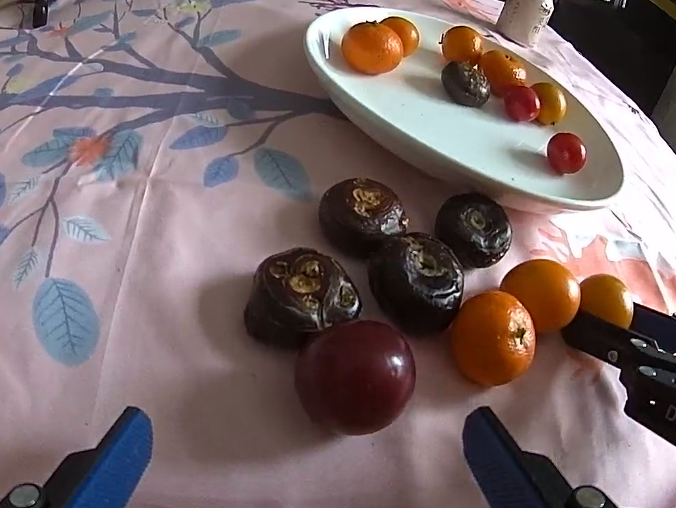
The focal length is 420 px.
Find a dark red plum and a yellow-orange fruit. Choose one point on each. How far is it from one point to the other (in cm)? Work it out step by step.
Dark red plum: at (356, 375), depth ≈ 12.3 cm
Yellow-orange fruit: at (607, 297), depth ≈ 16.7 cm
Difference in the image plane ≈ 13.4 cm
Depth difference = 16.7 - 12.3 = 4.4 cm
Straight-line distance = √(difference in the image plane² + depth difference²) = √(13.4² + 4.4²) = 14.1 cm
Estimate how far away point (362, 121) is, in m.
0.212
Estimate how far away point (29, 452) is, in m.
0.117
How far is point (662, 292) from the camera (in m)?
0.215
